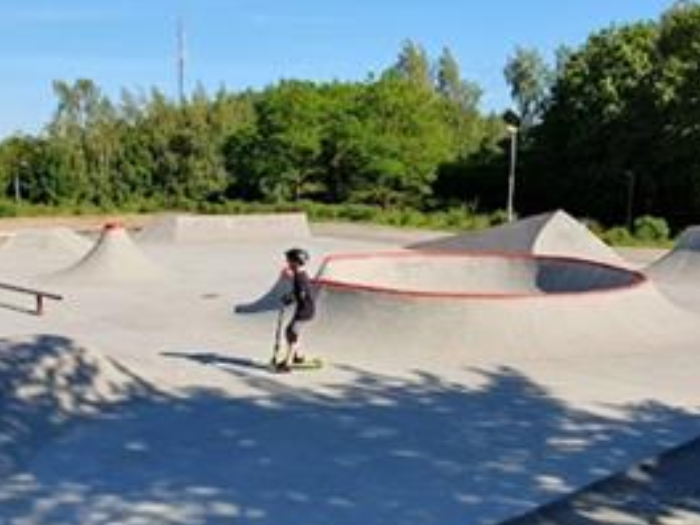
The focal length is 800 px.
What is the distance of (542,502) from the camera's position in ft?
18.5

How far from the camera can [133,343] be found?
1184cm

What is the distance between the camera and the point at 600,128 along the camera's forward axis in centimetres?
4532

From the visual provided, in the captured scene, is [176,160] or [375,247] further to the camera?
[176,160]

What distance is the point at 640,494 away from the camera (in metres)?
5.51

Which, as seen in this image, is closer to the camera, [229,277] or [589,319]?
[589,319]

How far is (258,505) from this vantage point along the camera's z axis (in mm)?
5558

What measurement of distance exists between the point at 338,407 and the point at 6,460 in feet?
10.7

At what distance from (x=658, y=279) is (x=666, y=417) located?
12.3 m

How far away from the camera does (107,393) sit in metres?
8.34

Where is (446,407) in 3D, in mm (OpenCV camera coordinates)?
(1001, 1513, 8255)

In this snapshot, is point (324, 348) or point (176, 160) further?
point (176, 160)

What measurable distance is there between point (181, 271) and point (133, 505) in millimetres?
16305

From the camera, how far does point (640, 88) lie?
4340cm

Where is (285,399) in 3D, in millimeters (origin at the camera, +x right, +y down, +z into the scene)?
(-709, 1483, 8511)

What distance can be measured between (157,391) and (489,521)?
4.65 metres

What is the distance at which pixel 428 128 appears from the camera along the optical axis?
53014 mm

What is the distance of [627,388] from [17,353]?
6701mm

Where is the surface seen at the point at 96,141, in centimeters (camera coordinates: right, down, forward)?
(-1803, -851, 5647)

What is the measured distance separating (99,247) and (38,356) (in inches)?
462

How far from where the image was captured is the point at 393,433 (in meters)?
7.34

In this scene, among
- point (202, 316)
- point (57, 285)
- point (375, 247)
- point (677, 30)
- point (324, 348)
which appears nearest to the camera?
point (324, 348)

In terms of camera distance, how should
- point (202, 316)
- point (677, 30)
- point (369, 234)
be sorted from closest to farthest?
1. point (202, 316)
2. point (369, 234)
3. point (677, 30)
